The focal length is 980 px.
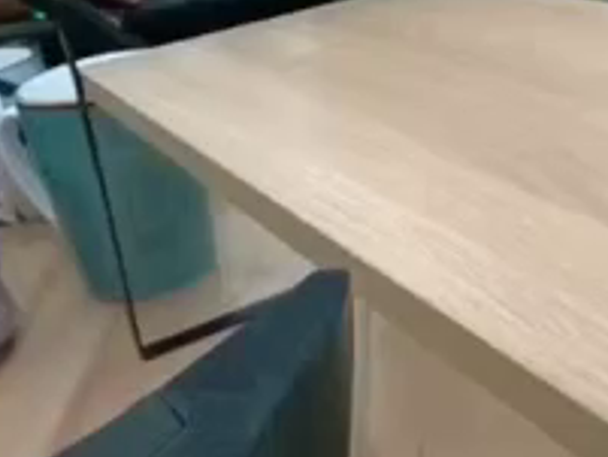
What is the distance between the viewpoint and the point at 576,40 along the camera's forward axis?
362 millimetres

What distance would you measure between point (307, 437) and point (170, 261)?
0.47m

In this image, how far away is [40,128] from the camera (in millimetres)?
526

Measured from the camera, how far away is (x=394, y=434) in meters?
0.41

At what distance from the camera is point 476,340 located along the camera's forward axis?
0.614 feet

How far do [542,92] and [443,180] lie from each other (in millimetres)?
75

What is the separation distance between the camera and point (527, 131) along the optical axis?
284 mm

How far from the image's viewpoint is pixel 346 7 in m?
0.47

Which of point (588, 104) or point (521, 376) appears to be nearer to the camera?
point (521, 376)

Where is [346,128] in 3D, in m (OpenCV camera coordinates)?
(0.014, -0.032, 0.311)

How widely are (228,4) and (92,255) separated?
0.15 metres

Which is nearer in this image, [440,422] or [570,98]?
[570,98]

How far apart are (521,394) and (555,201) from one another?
2.90 inches

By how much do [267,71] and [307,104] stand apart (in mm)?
52

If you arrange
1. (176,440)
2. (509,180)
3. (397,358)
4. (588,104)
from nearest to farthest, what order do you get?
(176,440) < (509,180) < (588,104) < (397,358)

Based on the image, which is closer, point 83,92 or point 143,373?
point 83,92

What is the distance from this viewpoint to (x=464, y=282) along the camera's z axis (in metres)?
0.21

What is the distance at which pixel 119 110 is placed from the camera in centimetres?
38.9

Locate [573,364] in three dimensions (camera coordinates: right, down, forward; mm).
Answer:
(48, 24, 172)

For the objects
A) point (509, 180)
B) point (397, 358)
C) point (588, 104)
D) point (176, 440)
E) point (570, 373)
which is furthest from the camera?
point (397, 358)

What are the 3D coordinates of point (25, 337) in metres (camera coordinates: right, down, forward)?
(-0.142, 0.055, 0.543)

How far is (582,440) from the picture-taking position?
0.16 metres
